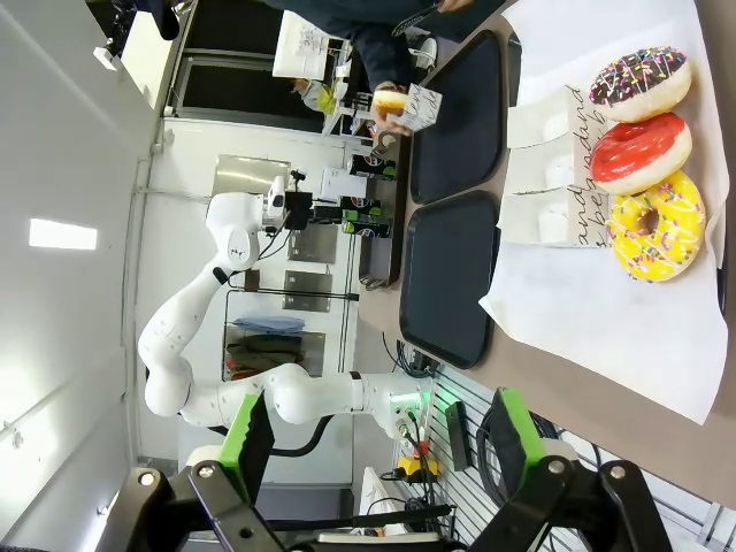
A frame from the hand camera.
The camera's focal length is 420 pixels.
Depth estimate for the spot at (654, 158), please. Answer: Looks like 23.2 centimetres.
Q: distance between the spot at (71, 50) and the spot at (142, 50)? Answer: Looks like 144.1 centimetres.
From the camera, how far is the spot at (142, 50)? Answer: It's about 319.9 centimetres away.
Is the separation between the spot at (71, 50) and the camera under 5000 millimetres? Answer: yes
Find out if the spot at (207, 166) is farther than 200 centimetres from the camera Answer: yes
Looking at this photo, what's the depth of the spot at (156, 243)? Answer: 371.0 centimetres or so.
